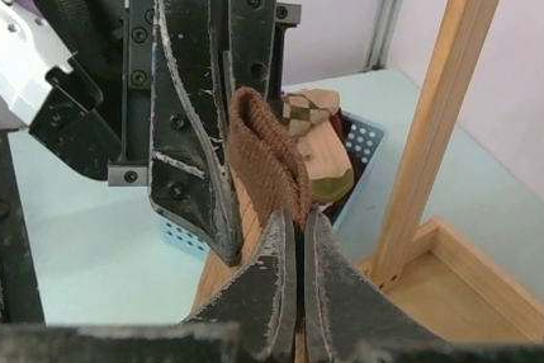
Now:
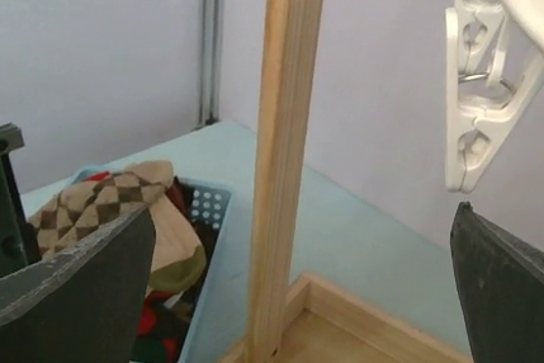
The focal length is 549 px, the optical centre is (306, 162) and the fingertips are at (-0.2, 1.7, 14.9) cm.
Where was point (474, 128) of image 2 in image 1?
out of view
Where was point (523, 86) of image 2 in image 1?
out of view
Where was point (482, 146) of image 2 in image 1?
out of view
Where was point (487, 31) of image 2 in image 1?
out of view
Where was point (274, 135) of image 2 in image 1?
[440, 78]
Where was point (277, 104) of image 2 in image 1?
[449, 52]
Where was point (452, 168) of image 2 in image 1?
out of view
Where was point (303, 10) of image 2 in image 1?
out of view
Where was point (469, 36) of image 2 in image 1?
out of view
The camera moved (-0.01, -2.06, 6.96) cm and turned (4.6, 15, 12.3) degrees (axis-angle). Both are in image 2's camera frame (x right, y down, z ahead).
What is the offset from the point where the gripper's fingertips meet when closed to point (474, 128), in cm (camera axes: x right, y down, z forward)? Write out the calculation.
Match in image 1: out of view, so can't triangulate
Depth ~ 15.0 cm
Right of the camera = (x - centre x) * depth / focal length = (474 - 306) * 15.0 / 549 = 4.6 cm
Down from the camera = (y - centre y) * depth / focal length = (128 - 162) * 15.0 / 549 = -0.9 cm
From the fingertips = (right, down, depth) - fingertips = (4.6, -0.9, 15.0) - (-0.2, 1.7, 14.9) = (4.8, -2.6, 0.1) cm
Between the fingers? no
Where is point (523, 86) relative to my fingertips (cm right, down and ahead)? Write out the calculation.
Match in image 1: out of view, so can't triangulate
Depth ~ 14.4 cm
Right of the camera = (x - centre x) * depth / focal length = (523 - 306) * 14.4 / 549 = 5.7 cm
Down from the camera = (y - centre y) * depth / focal length = (86 - 162) * 14.4 / 549 = -2.0 cm
From the fingertips = (right, down, depth) - fingertips = (5.7, -2.0, 14.4) - (-0.2, 1.7, 14.9) = (5.9, -3.7, -0.5) cm
Between the fingers? no
